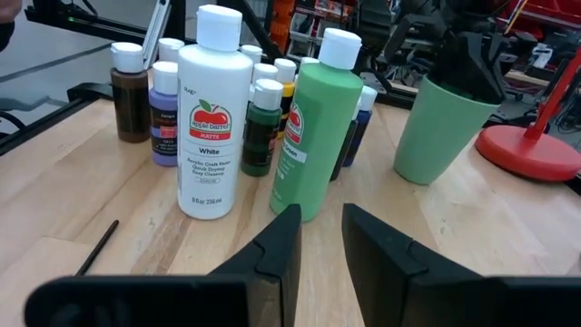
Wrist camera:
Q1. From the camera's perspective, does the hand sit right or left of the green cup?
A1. left

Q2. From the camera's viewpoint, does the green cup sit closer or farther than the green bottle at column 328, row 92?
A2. farther

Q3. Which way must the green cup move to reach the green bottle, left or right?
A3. left

